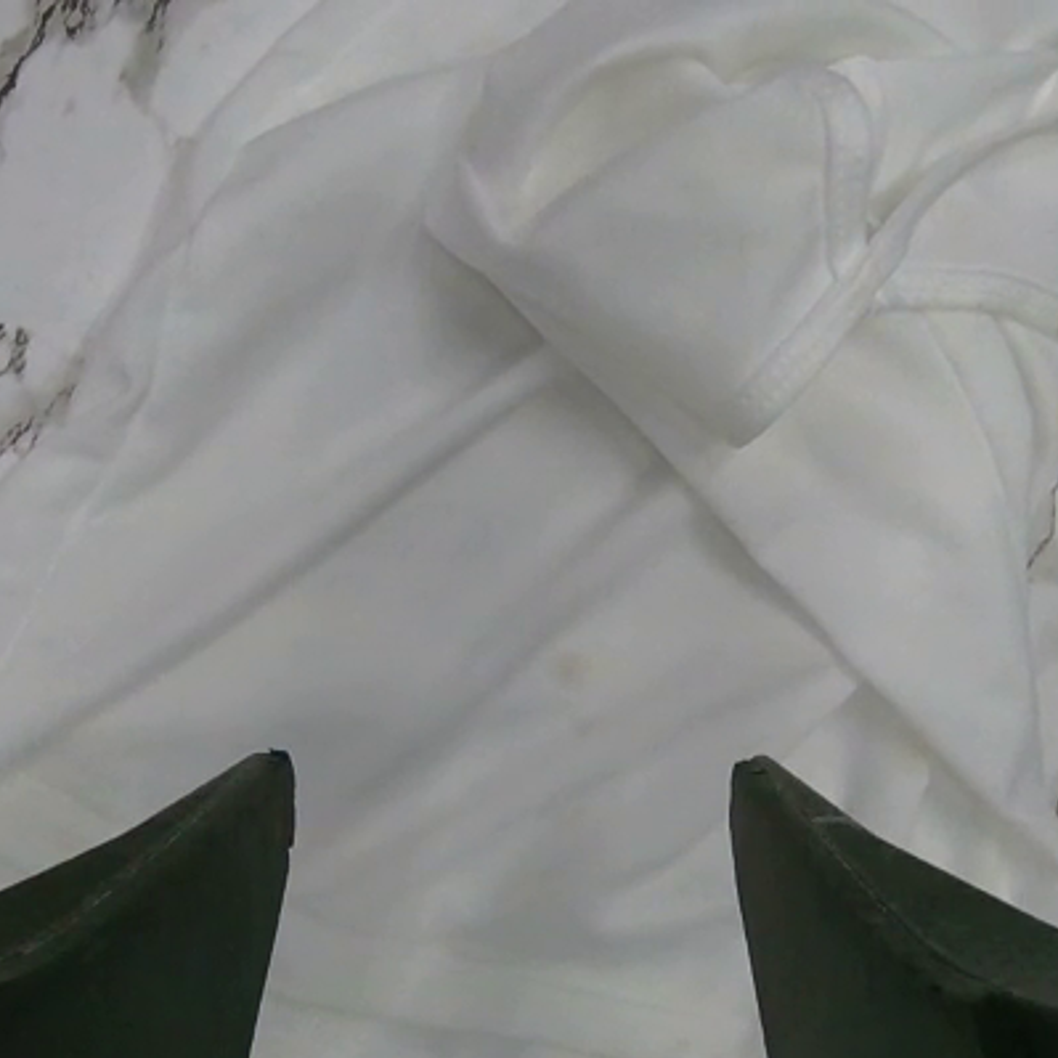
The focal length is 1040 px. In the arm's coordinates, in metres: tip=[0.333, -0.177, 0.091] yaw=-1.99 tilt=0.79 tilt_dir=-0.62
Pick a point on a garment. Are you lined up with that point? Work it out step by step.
Garment: pixel (571, 534)
Spot straight below the gripper: (458, 703)
Gap right in the image ≈ 0.024 m
Gap up in the image ≈ 0.036 m
Image right, in the arm's axes = (cos(yaw), sin(yaw)) = (cos(-1.99), sin(-1.99)) = (-0.407, -0.913)
Image up, in the arm's axes = (-sin(yaw), cos(yaw)) = (0.913, -0.407)
Move = gap right · image right + gap up · image up = 0.024 · (-0.407, -0.913) + 0.036 · (0.913, -0.407) = (0.023, -0.037) m
Goal = tip + move = (0.333, -0.177) + (0.023, -0.037) = (0.356, -0.214) m
Distance to move = √(0.023² + (-0.037)²) = 0.044 m
Lined up (within 0.02 m)? 0.044 ≥ 0.02, so no
